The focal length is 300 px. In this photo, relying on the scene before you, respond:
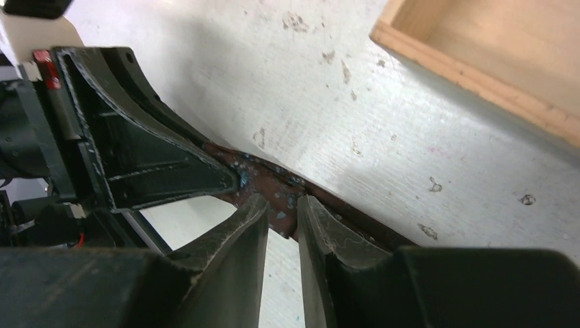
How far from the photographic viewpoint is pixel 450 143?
14.5 cm

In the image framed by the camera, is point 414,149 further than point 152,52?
No

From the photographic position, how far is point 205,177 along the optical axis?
198mm

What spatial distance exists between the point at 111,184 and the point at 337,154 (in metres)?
0.140

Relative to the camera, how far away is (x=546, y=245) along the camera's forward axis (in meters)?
0.127

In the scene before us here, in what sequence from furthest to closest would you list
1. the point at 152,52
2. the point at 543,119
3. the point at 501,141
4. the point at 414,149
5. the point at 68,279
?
the point at 152,52, the point at 414,149, the point at 501,141, the point at 543,119, the point at 68,279

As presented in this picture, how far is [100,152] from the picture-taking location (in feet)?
0.576

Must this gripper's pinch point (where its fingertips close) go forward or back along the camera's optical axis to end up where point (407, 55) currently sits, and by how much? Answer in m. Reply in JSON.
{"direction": "back", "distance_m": 0.042}

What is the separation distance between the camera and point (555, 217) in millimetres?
124

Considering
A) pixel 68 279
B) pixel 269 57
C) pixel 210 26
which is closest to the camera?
pixel 68 279

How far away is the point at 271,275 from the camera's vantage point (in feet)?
0.712

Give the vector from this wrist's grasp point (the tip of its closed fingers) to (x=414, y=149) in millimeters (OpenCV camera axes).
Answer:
(69, -26, 6)

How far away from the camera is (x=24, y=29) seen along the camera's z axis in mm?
158

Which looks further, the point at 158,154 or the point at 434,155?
the point at 158,154

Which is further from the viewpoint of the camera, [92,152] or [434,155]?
[92,152]

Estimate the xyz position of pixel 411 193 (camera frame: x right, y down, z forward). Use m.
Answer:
(0.066, 0.016, 0.157)

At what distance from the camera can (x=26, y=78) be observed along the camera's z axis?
0.502ft

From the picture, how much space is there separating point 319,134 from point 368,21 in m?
0.069

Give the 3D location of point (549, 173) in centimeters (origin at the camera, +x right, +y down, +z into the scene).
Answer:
(11.1, 0.4, 12.5)

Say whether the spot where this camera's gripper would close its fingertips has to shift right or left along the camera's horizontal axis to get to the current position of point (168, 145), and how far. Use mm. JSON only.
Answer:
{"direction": "left", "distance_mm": 73}

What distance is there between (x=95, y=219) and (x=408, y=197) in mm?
357

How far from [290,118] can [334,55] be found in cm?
4.9

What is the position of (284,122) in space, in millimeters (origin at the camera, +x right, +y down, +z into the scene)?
(-2, -28, 201)

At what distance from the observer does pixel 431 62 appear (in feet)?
0.338

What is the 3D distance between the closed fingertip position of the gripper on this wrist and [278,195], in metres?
0.042

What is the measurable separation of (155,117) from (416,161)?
0.167m

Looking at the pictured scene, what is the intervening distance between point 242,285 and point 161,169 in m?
0.141
